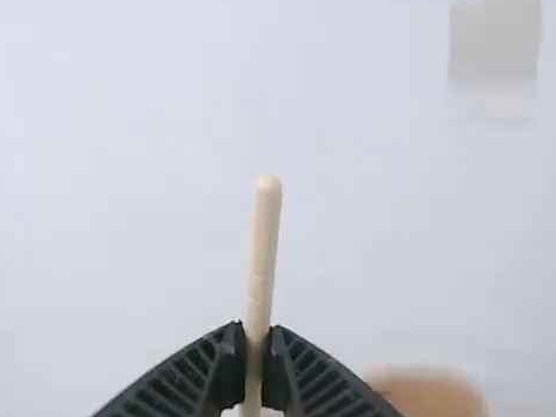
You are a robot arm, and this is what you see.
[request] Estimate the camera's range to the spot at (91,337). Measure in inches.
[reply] 24.5
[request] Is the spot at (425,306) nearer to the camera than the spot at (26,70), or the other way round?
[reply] spot at (425,306)
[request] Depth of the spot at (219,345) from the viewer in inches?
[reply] 4.5
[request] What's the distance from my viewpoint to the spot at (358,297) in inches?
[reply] 19.5
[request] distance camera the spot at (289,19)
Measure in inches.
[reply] 17.4
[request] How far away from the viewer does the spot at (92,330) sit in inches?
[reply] 24.4
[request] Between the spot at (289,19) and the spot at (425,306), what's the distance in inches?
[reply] 10.8
